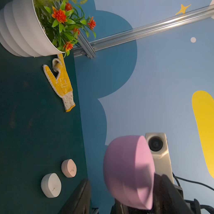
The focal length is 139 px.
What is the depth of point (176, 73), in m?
0.638
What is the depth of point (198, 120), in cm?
59.8
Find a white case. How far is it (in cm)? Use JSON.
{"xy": [51, 185], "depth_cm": 34.2}
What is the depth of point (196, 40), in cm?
64.1
